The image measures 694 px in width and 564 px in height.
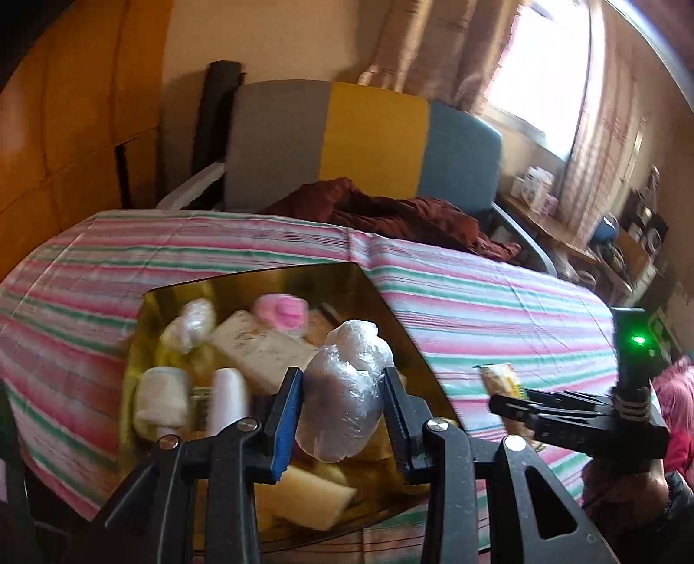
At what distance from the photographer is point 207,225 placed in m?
0.474

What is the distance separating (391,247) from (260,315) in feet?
1.046

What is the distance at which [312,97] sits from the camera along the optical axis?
0.775 m

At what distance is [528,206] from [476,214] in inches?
17.52

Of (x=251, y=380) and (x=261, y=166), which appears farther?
(x=261, y=166)

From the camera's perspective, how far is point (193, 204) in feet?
2.413

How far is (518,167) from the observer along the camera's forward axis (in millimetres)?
1129

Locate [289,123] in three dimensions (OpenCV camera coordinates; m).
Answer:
(-0.193, -0.665, 0.814)

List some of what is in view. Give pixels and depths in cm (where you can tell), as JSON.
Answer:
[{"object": "dark red garment", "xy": [391, 212], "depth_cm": 62.9}, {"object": "cluttered side shelf", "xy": [564, 217]}, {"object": "gold-lined box", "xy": [304, 282], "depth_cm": 33.7}, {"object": "pale carton", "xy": [265, 352], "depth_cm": 22.4}, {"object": "pink roll", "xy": [282, 310], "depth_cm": 25.2}]

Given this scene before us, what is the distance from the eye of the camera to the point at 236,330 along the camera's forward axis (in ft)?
0.782

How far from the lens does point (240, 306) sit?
32.5cm

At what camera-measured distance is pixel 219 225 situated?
1.562 ft

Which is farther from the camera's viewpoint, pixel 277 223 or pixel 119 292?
pixel 277 223

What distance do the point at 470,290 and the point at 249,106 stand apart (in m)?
0.992

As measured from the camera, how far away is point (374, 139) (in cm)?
85.0

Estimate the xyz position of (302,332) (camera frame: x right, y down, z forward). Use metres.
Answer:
(-0.039, 0.030, 0.264)

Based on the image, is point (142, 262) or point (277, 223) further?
point (277, 223)

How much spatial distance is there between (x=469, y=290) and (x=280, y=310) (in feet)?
1.145
